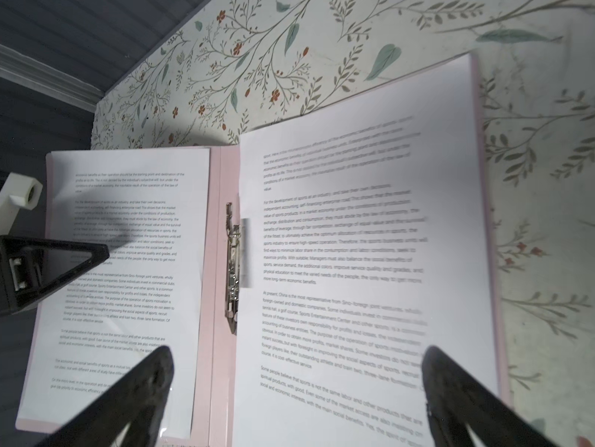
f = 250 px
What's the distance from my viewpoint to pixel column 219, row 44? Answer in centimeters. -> Around 34.4 cm.
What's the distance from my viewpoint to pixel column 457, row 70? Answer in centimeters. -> Around 17.2 cm.
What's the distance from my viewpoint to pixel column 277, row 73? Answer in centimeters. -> Around 27.2 cm.
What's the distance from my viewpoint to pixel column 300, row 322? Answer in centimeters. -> Around 22.5 cm.
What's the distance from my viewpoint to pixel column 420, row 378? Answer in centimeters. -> Around 16.7 cm.
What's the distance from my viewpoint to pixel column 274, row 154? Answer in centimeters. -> Around 26.3 cm.
